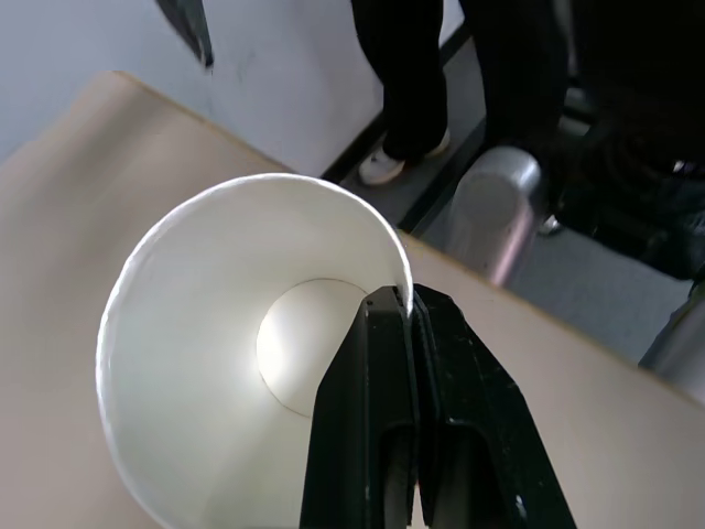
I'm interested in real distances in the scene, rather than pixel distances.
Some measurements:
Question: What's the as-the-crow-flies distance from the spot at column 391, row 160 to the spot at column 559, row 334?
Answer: 91.9 cm.

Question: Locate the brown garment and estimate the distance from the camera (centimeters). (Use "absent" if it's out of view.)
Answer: absent

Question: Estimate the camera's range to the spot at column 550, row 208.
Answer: 42.0 cm.

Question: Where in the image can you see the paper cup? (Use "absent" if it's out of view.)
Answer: column 209, row 364

